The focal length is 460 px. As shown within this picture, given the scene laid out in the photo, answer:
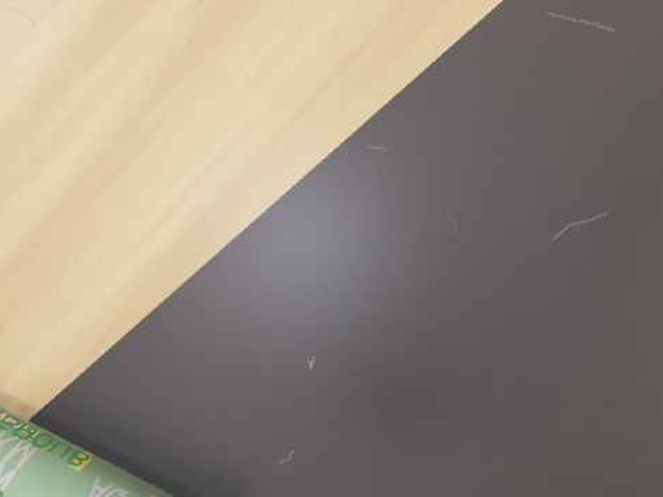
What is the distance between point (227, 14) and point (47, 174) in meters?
0.049

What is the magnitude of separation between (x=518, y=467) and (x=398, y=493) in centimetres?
2.7

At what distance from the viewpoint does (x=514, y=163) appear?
93 millimetres

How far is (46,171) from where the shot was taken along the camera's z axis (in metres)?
0.099

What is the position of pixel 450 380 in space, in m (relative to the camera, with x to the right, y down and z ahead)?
(0.026, 0.029, 0.099)

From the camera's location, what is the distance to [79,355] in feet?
0.338

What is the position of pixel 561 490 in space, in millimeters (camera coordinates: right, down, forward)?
(52, 54, 100)

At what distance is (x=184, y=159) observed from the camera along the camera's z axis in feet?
0.319

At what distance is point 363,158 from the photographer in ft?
0.311

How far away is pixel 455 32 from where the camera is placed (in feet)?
0.301

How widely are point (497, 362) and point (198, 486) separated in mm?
71

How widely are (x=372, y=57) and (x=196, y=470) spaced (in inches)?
3.78

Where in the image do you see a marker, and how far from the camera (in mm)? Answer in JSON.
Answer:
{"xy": [6, 452], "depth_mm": 92}

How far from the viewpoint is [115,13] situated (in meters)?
0.095

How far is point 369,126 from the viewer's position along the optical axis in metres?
0.094
